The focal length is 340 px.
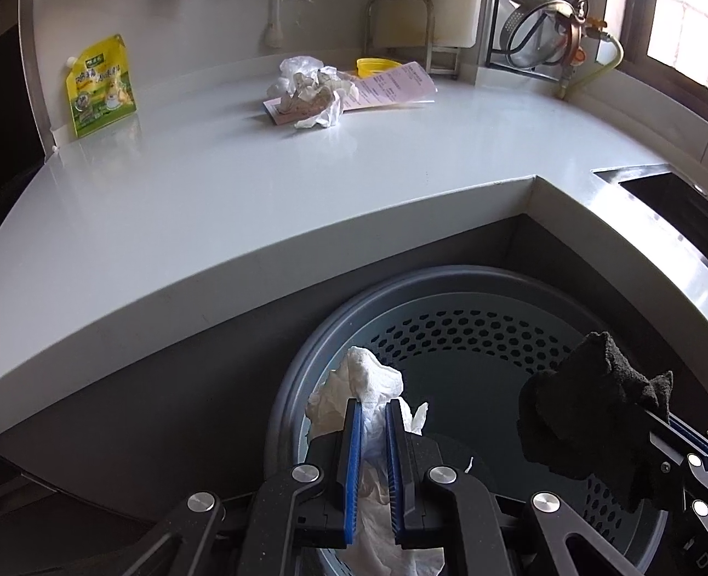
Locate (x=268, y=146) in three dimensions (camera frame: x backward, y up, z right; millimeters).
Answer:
(-245, 113, -68)

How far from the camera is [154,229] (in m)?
0.17

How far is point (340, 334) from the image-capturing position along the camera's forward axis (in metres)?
0.20

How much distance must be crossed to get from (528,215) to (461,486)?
244mm

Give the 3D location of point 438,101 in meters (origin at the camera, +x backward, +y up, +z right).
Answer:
(-0.374, 0.242, 0.102)

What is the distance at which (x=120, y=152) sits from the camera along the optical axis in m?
0.29

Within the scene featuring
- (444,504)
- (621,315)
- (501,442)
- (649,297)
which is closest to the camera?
(444,504)

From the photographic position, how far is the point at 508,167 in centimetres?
23.0

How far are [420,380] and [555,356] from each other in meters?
0.13

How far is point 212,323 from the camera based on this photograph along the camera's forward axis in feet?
0.53

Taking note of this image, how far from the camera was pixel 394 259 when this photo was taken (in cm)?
21.8

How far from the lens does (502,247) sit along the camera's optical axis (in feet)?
0.92

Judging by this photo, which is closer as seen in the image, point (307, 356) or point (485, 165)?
point (307, 356)

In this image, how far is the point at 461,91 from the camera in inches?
17.60

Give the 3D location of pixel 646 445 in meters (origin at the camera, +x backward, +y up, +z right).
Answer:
(-0.091, -0.064, 0.126)

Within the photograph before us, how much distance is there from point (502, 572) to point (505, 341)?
257 millimetres

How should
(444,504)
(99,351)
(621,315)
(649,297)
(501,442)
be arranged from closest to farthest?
(444,504), (99,351), (649,297), (621,315), (501,442)

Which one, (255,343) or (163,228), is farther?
(255,343)

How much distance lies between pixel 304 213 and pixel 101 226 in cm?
14.4

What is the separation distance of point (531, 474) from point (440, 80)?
618 mm

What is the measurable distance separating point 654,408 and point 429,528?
12.5cm

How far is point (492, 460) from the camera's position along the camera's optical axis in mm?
339

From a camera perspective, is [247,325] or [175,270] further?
[247,325]
